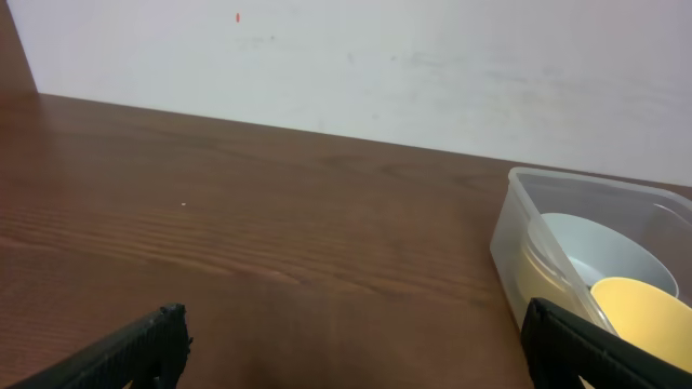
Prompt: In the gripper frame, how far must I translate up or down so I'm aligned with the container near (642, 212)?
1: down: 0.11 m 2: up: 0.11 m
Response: 1

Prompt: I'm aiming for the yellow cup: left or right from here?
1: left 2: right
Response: 2

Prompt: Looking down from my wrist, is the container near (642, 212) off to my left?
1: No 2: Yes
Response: 1

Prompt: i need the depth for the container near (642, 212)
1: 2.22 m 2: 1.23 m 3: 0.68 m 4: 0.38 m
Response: 4

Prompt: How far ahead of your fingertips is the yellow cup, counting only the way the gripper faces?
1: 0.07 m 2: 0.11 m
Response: 2

